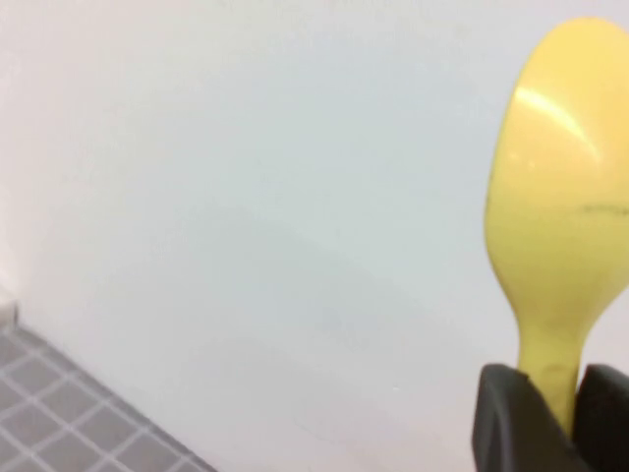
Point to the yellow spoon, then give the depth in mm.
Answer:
(555, 225), 113 mm

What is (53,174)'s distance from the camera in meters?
0.54

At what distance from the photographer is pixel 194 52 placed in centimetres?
42.9

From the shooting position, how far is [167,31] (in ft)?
1.43

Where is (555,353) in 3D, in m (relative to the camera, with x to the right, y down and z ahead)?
(0.047, 0.020, 0.116)

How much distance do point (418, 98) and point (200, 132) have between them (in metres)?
0.17

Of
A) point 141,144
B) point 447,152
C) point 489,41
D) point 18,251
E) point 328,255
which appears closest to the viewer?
point 489,41

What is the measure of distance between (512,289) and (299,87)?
0.30 m

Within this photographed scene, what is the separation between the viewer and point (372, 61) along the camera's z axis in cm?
35.9

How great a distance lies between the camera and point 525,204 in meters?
0.12

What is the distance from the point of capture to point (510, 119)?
0.12 m

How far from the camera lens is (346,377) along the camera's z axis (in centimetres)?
43.2

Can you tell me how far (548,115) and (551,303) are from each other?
0.117 ft

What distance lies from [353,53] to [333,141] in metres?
0.06

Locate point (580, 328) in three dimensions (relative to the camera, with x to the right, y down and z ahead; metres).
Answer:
(0.051, 0.015, 0.115)

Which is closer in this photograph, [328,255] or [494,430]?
[494,430]

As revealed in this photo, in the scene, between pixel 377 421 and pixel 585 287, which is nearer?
pixel 585 287

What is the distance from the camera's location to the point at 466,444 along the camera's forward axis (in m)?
0.40
